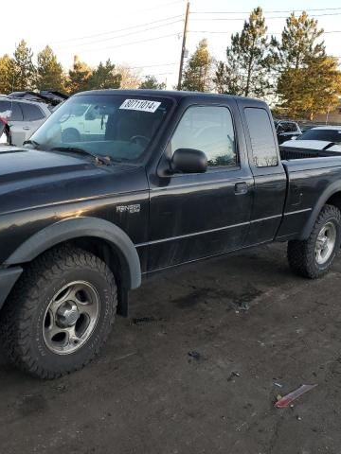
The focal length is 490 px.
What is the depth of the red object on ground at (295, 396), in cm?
317.6
